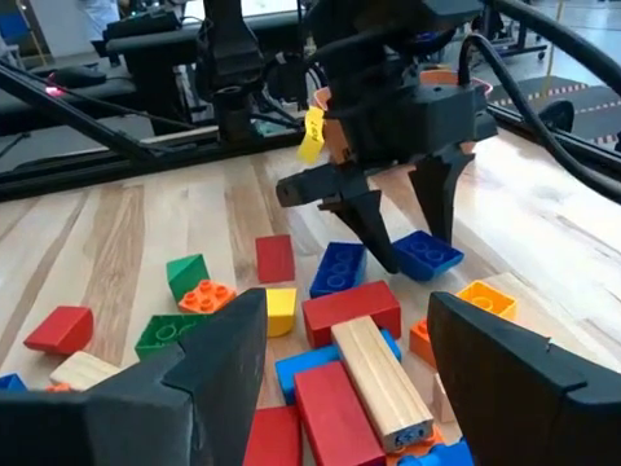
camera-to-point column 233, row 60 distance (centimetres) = 54.1
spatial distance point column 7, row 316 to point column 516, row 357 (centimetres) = 41.0
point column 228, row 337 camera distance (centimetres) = 7.6
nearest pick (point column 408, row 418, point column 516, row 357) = point column 516, row 357
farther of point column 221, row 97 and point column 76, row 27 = point column 76, row 27
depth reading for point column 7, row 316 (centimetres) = 35.3
